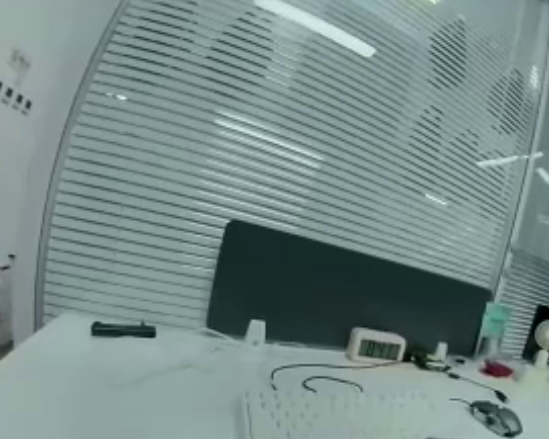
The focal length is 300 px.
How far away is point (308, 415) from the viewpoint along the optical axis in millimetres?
349

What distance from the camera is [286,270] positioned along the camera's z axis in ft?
2.195

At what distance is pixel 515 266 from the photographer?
84.2 centimetres

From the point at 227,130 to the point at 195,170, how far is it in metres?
0.109

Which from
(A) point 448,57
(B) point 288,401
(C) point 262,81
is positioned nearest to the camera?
(B) point 288,401

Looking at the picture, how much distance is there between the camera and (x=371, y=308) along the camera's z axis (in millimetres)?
701

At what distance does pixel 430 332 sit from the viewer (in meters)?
0.731

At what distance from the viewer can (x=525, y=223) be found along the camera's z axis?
0.858 meters

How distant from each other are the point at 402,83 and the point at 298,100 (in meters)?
0.299

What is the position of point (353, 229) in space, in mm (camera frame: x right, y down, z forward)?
(191, 21, 757)

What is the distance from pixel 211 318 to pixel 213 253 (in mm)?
136

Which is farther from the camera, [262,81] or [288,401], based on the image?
[262,81]

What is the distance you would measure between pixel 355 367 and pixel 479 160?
0.751m

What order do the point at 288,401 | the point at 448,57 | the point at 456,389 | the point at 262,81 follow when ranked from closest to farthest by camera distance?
the point at 288,401 < the point at 456,389 < the point at 262,81 < the point at 448,57

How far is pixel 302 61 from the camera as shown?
0.747 meters

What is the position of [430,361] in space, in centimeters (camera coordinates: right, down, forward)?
(38.2, 36.2, 65.5)

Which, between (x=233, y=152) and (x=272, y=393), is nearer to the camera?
(x=272, y=393)

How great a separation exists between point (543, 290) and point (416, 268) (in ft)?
2.357

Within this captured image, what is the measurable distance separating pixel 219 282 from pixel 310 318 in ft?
0.701

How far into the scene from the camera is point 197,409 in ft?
1.255

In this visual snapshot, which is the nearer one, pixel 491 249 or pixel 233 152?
pixel 233 152

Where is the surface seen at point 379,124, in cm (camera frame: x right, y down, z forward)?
(25.6, -25.8, 78.0)

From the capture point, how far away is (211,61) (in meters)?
0.709
